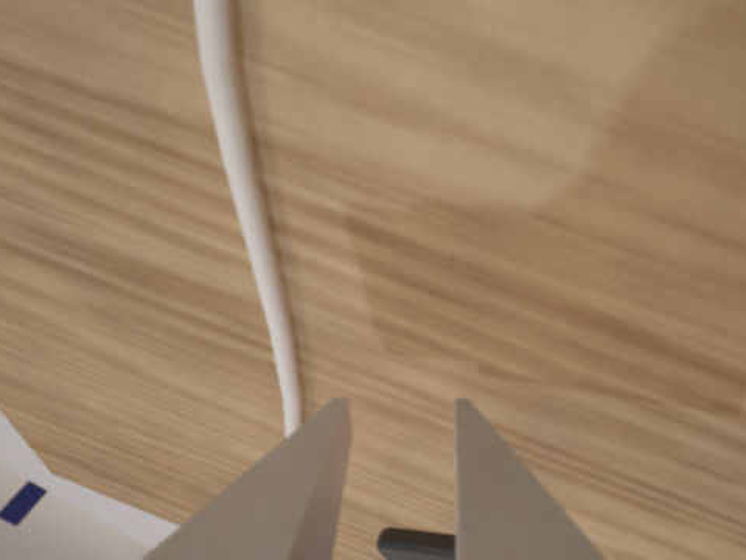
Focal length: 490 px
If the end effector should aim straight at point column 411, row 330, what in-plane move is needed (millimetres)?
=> 1 mm right / 11 mm up
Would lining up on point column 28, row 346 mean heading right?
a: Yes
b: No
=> b
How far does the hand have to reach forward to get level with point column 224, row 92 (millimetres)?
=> 7 mm
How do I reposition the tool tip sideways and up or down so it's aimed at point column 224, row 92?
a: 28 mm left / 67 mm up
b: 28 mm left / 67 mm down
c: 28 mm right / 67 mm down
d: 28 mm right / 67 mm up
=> a
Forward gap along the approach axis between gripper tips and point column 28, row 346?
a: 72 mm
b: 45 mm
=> a
